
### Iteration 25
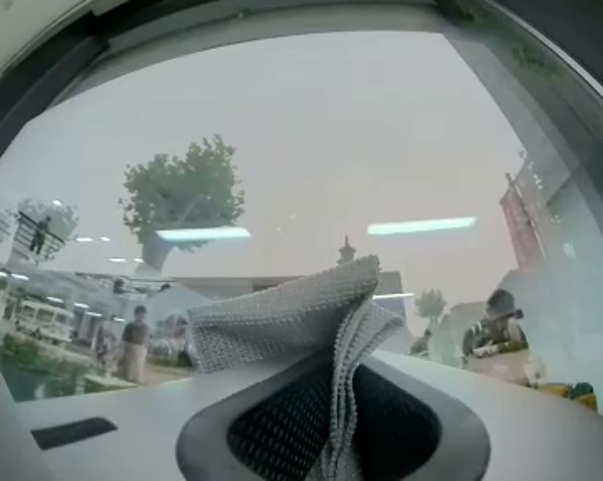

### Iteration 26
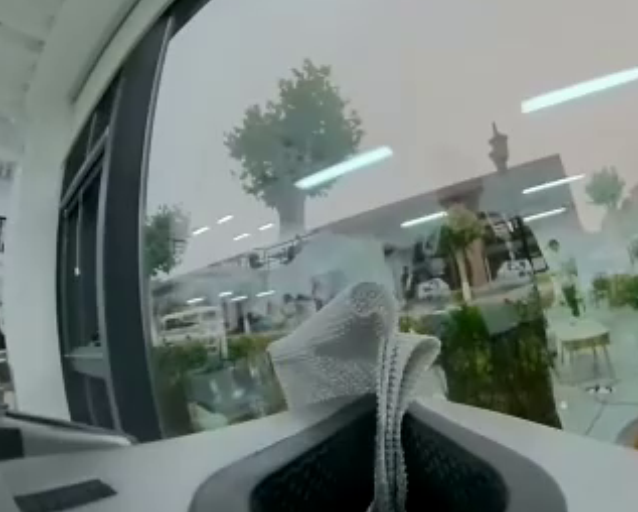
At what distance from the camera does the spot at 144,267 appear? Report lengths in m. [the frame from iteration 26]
0.99 meters
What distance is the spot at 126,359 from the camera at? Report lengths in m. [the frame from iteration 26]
0.88 meters
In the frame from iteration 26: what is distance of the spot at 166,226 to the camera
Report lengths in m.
1.02 meters
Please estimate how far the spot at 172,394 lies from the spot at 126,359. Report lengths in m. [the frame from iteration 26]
0.19 meters
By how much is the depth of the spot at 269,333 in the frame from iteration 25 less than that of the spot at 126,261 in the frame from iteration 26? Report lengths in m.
0.85 meters
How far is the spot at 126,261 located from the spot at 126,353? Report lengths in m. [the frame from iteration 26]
0.28 meters
